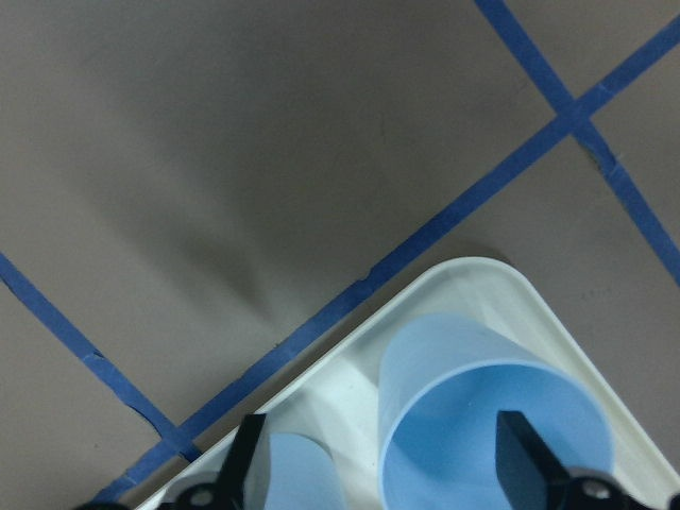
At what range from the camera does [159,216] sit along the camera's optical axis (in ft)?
0.720

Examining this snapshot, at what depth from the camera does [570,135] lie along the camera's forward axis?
0.732 ft

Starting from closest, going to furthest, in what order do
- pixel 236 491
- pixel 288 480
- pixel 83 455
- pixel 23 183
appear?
pixel 236 491 → pixel 288 480 → pixel 23 183 → pixel 83 455

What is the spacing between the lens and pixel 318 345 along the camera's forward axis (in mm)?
236

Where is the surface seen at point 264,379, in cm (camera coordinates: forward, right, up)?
(23.7, -3.8, -5.9)

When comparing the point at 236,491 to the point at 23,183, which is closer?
the point at 236,491

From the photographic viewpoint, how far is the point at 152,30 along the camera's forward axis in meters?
0.205

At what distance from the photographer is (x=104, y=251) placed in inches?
8.71

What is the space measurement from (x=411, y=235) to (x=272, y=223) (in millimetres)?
64

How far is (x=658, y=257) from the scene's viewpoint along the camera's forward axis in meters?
0.236

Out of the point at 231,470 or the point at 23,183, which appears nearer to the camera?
the point at 231,470

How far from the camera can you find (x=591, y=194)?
0.750ft

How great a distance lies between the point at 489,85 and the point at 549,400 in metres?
0.135

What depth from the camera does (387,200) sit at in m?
0.224

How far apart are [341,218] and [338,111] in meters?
0.047

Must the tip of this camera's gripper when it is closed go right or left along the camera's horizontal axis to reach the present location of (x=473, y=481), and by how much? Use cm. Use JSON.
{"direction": "right", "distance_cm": 4.1}

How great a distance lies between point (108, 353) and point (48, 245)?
56 mm

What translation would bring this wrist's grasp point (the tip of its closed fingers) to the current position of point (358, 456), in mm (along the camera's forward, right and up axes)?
(85, -5, -42)

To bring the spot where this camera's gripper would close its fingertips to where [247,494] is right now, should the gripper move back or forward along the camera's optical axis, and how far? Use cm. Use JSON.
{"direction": "back", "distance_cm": 4.5}

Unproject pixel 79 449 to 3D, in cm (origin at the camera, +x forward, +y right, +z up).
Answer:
(23.8, -12.8, -9.4)

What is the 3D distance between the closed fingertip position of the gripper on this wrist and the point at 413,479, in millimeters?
48

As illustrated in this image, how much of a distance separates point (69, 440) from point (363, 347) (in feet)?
0.488

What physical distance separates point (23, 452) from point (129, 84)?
181 millimetres

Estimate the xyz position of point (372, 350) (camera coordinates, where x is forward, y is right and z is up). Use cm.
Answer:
(23.4, 1.4, -4.4)

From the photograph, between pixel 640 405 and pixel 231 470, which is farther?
pixel 640 405

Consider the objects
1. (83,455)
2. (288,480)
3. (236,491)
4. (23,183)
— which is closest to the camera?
(236,491)

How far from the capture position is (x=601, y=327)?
0.242 m
